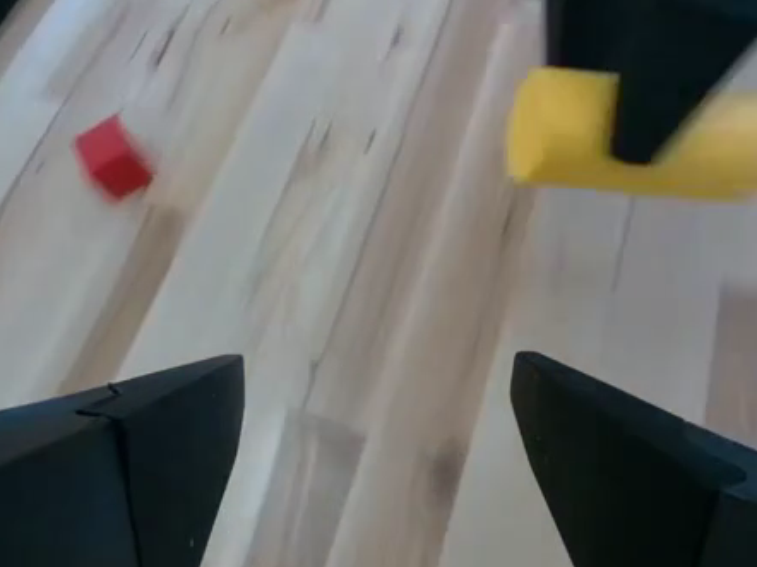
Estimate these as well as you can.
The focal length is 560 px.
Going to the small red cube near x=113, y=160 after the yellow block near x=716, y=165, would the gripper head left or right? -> Left.
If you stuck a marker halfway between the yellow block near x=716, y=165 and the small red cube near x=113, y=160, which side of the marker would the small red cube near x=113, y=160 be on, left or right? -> Left.
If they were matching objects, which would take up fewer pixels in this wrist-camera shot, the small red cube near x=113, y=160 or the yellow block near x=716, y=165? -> The small red cube.
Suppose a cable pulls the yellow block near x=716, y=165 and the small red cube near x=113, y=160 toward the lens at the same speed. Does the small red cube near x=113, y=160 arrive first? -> No.
